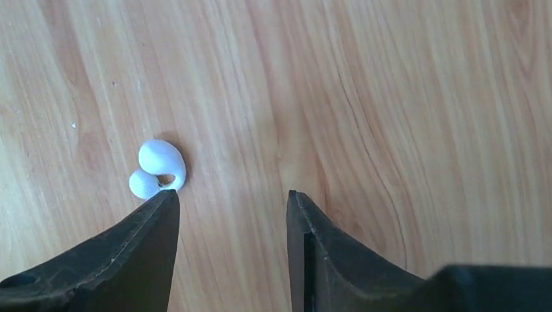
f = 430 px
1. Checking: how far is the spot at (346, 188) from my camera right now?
Its depth is about 17.4 cm.
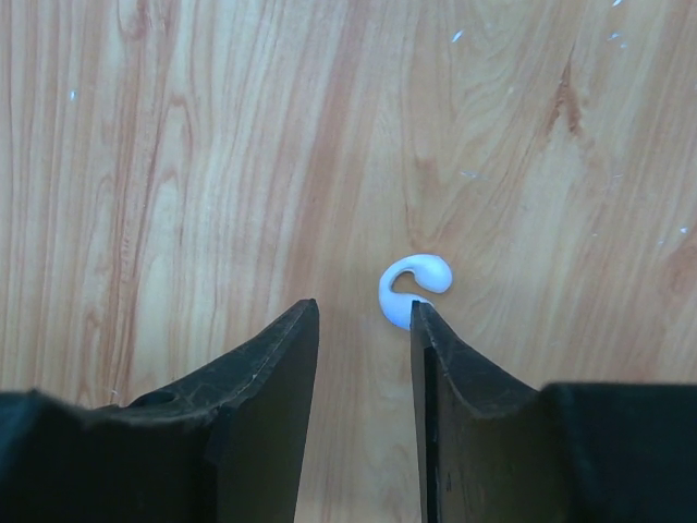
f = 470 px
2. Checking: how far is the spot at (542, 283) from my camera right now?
Its depth is about 16.7 cm.
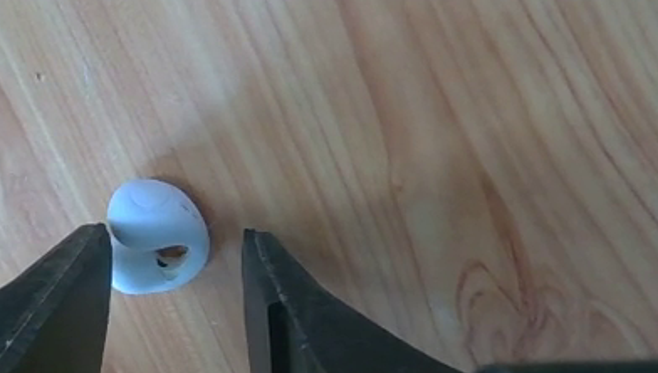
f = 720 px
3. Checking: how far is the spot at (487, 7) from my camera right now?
Its depth is about 12.0 cm.
